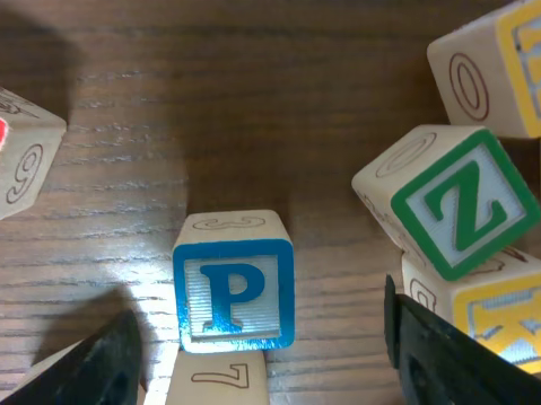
> Is the yellow-faced cube at (502, 305) left or right of the gripper, and by how much? I need it in meters. Roughly is fine.
0.07m to the right.
